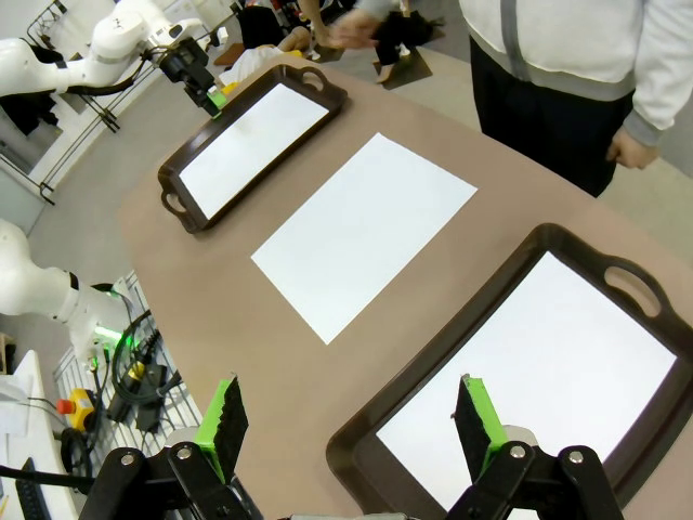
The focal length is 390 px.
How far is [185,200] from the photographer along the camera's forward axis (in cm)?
74.1

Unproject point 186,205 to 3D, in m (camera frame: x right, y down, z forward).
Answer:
(-0.325, -0.131, 0.734)

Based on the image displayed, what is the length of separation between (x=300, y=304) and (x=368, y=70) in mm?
1972

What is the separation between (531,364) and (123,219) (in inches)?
34.87

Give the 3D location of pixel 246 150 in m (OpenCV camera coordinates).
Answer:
(-0.204, -0.240, 0.739)

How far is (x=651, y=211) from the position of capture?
44.52 inches

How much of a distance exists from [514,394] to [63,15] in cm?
440.0

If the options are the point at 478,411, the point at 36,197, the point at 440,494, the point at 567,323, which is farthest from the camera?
the point at 36,197

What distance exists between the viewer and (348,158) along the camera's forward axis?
0.63 metres

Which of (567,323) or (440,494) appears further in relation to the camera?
(567,323)

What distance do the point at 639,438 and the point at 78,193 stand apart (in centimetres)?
399.4

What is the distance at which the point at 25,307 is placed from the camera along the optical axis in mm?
600

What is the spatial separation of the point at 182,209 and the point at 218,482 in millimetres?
748

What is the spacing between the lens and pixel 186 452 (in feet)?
0.30

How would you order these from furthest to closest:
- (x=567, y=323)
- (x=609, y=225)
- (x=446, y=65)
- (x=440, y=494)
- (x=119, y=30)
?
(x=446, y=65) → (x=119, y=30) → (x=609, y=225) → (x=567, y=323) → (x=440, y=494)

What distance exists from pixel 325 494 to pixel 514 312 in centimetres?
30.8

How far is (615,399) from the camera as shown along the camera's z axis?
13.17 inches

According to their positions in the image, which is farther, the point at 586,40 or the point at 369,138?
the point at 369,138

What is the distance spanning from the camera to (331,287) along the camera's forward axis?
53.3cm

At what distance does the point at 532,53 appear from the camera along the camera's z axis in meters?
0.48

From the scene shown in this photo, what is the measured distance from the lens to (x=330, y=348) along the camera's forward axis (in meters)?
0.49

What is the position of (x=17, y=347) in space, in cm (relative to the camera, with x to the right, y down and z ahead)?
(-276.7, 64.4, 237.6)

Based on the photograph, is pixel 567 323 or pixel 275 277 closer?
pixel 567 323
